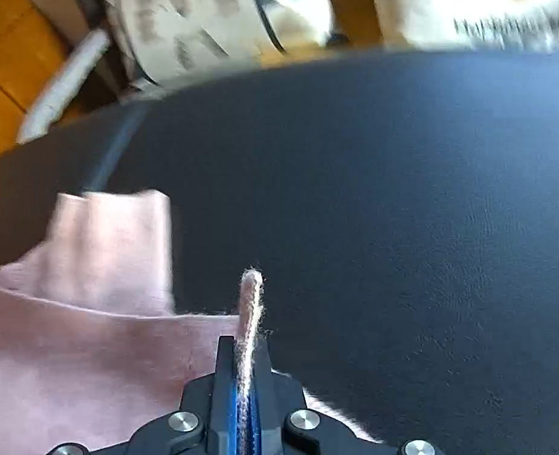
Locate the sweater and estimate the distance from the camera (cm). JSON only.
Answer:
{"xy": [49, 362], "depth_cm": 19.6}

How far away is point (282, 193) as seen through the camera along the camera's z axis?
0.777 feet

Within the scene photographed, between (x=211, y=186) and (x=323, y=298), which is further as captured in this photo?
(x=211, y=186)

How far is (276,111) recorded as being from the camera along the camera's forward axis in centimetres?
28.6

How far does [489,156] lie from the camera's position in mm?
196

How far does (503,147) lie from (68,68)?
2.778ft

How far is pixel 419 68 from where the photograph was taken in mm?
257

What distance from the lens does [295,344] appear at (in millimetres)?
180

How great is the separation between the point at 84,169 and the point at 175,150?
0.132 metres

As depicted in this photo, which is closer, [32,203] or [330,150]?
[330,150]

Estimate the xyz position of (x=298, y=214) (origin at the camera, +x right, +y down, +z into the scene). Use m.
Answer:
(0.012, -0.008, 0.224)

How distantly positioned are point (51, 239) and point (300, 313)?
0.206 metres

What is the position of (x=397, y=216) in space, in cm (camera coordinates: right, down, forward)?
(6.6, -0.6, 19.9)

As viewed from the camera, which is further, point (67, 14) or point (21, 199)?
point (67, 14)

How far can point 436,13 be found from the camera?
0.473 m

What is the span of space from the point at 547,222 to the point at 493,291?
0.053 m

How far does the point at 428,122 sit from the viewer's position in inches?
8.88

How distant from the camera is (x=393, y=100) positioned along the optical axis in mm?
247
